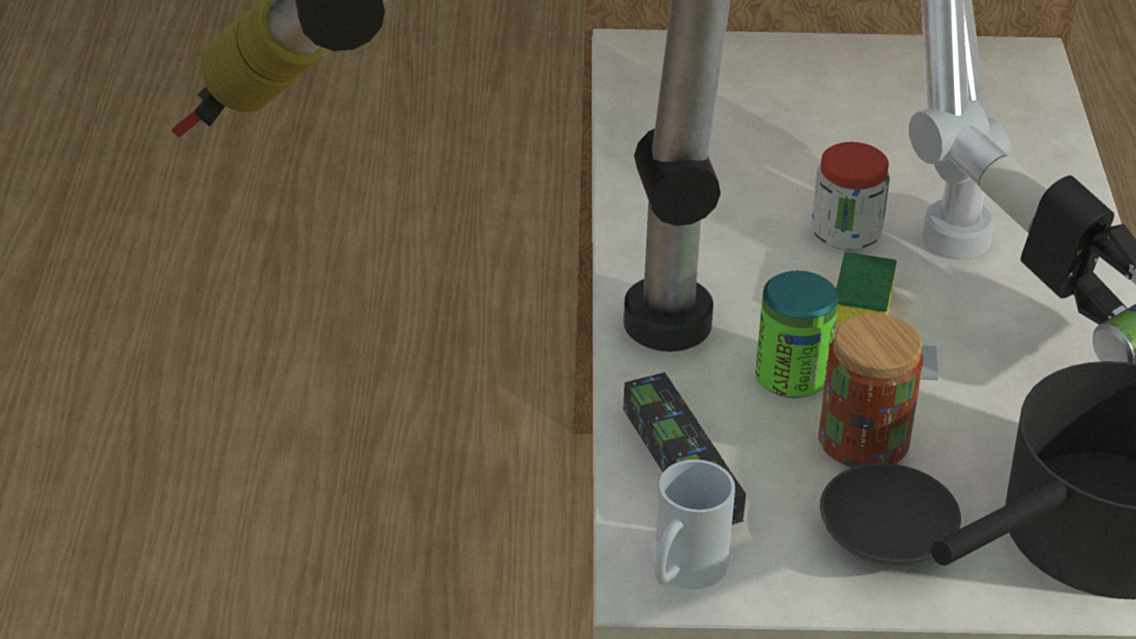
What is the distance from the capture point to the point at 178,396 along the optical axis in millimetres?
3141

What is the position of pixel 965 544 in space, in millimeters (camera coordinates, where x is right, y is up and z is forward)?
(331, -188, 1774)

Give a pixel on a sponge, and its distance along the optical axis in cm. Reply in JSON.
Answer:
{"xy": [864, 285], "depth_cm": 220.6}

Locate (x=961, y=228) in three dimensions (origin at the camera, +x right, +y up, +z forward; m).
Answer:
(0.424, 0.098, 2.291)

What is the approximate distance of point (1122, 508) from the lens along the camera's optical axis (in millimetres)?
1848

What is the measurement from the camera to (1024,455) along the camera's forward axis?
191.5cm

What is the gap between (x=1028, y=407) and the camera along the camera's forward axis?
6.451 ft

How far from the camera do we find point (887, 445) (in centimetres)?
201.9

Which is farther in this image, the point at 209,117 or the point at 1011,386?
the point at 1011,386

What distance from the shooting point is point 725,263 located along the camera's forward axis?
7.523 ft

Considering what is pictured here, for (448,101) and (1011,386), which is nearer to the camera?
(1011,386)

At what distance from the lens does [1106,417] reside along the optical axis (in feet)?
6.68

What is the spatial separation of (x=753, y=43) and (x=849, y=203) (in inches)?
17.15

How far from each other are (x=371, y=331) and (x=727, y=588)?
1.44 metres

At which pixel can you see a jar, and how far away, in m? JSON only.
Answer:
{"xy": [850, 195], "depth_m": 2.263}

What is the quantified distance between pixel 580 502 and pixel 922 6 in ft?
3.40

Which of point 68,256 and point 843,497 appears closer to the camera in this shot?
point 843,497

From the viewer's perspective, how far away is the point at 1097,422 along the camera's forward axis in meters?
2.04

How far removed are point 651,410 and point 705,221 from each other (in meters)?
0.37
